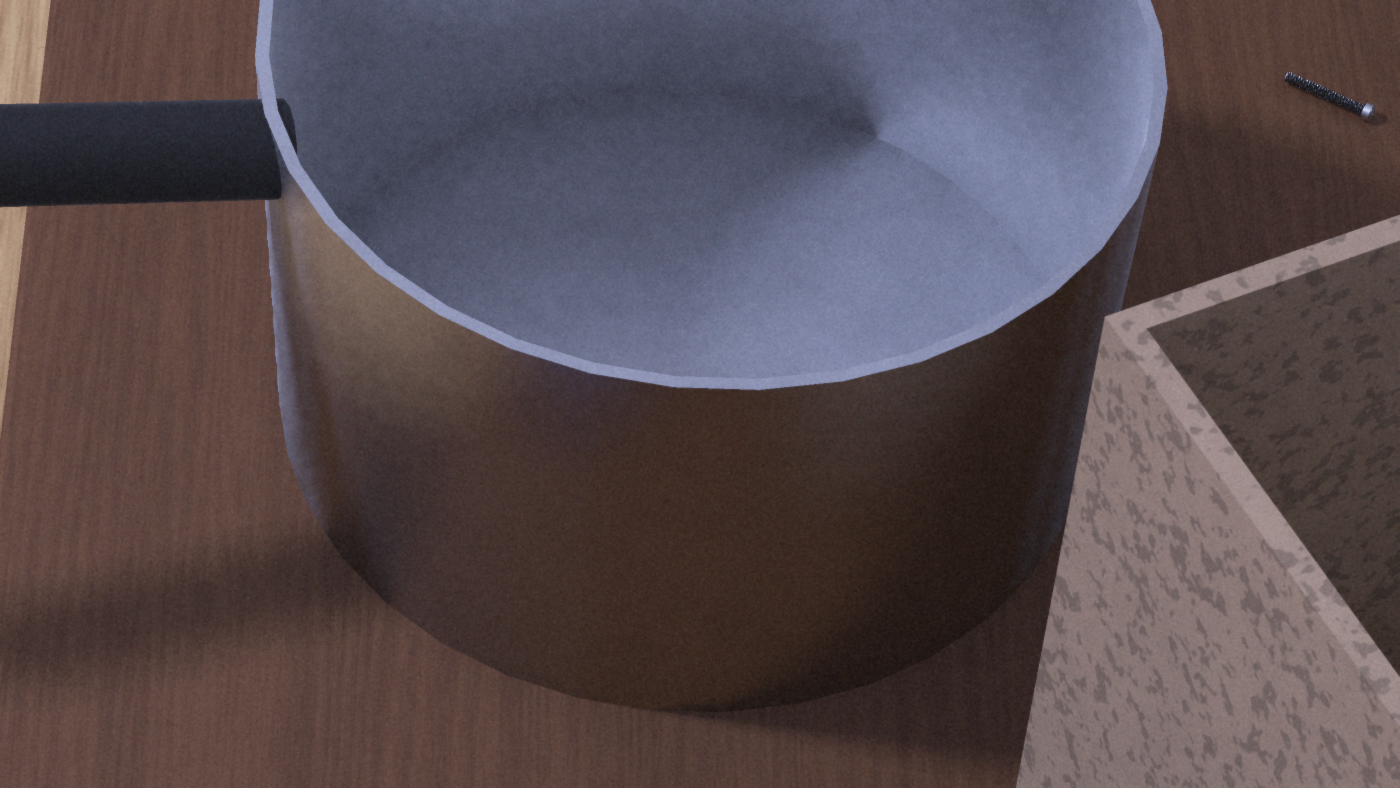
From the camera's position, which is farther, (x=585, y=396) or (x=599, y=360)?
(x=599, y=360)

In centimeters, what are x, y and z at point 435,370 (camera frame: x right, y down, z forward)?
(-5.6, -0.5, 91.6)

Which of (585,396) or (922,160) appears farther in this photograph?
(922,160)

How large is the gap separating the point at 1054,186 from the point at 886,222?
0.05 metres

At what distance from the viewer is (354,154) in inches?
41.42

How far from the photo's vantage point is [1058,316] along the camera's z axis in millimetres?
925

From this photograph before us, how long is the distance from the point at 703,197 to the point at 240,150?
17.8cm

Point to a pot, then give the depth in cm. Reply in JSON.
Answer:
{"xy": [673, 261], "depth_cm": 106.4}

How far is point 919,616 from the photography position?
978mm

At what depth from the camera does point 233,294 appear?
3.461ft

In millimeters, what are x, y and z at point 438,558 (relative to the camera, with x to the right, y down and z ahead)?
(-58, 36, 966)

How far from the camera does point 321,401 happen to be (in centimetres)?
97.0

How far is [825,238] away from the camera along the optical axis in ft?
3.52

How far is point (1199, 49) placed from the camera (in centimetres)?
112.8

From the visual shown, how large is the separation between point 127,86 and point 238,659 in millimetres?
183

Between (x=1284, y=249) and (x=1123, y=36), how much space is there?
118mm

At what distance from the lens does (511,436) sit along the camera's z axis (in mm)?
918

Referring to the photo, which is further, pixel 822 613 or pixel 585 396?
pixel 822 613
